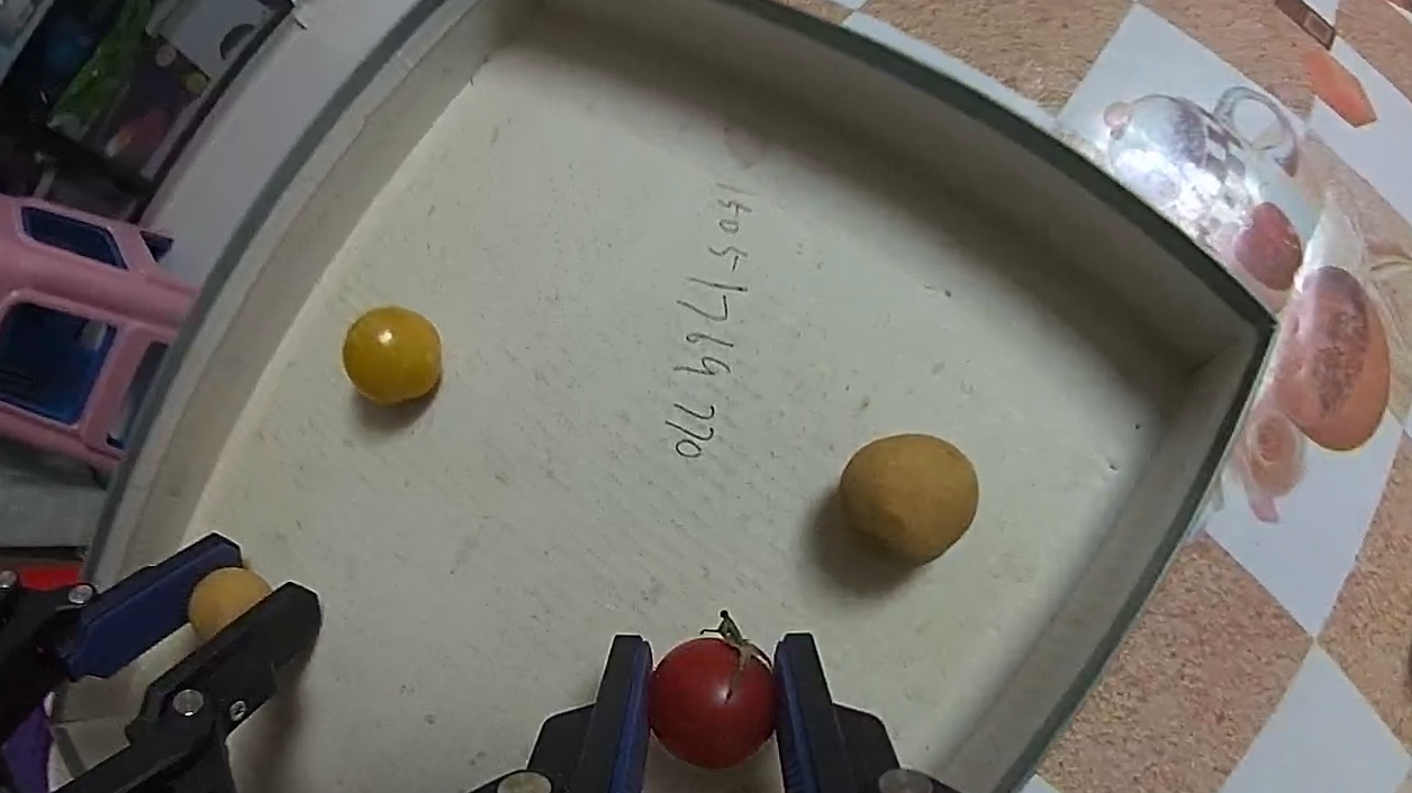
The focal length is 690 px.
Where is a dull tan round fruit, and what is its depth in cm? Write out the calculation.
Pixel: (907, 491)
Edge pixels: (855, 454), (966, 530)
Apparent size = √((966 - 855)² + (530 - 454)²) = 135 px
Real size ≈ 2.4 cm
Distance = focal length · real size / apparent size = 690 · 2.4 / 135 = 12.3 cm
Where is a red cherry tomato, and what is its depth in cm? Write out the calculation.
Pixel: (714, 683)
Edge pixels: (663, 743), (765, 657)
Apparent size = √((765 - 663)² + (743 - 657)²) = 133 px
Real size ≈ 2.2 cm
Distance = focal length · real size / apparent size = 690 · 2.2 / 133 = 11.4 cm
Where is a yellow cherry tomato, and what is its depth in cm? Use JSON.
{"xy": [389, 348], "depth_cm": 14.1}
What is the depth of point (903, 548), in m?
0.116
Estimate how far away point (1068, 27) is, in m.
0.142
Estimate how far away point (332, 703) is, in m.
0.155
